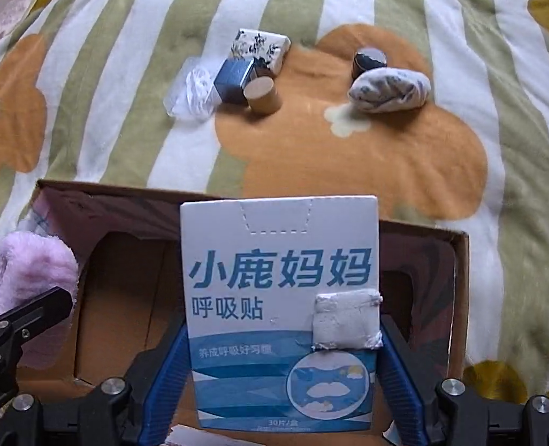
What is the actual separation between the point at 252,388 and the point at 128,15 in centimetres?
48.0

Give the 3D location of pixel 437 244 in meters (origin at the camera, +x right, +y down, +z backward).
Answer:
(0.094, 0.012, -0.175)

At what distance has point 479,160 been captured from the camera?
0.255m

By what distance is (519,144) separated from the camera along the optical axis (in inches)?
9.86

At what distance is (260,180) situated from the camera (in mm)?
284

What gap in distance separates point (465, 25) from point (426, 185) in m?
0.278

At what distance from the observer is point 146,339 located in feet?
0.850

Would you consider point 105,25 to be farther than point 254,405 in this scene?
Yes

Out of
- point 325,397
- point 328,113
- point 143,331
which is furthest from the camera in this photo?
point 328,113

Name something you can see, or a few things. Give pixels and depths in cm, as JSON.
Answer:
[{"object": "carton", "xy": [280, 311], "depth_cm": 10.1}, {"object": "pink cloth", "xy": [29, 279], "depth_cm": 14.3}]

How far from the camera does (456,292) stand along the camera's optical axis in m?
0.157

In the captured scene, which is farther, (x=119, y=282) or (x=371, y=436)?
(x=119, y=282)

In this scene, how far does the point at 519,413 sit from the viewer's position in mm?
61

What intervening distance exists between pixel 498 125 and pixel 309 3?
0.263m

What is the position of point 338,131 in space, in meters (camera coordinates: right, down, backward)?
(0.058, -0.083, -0.287)

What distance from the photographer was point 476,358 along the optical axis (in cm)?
20.5

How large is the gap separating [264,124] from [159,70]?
16.6 cm

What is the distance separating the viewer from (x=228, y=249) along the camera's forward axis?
0.340 ft
